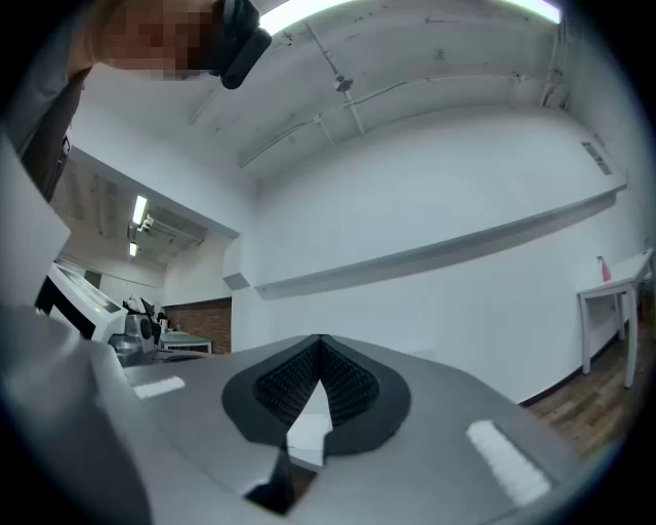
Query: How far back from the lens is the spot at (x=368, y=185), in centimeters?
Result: I'd estimate 132 centimetres.
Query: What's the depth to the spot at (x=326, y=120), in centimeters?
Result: 143 centimetres.
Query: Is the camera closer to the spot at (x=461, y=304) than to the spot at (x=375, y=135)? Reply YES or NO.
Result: YES.
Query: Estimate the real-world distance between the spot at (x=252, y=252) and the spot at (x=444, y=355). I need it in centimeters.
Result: Straight line: 210 centimetres.
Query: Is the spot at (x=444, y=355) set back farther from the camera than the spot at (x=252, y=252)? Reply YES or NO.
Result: NO.
